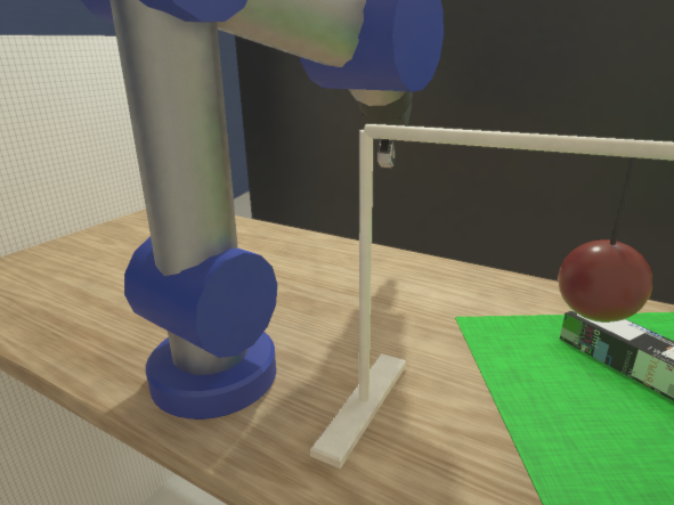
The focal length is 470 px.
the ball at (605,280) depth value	304 millimeters
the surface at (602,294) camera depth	305 millimeters
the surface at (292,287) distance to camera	725 millimeters
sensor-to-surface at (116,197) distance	1032 millimeters
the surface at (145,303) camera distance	456 millimeters
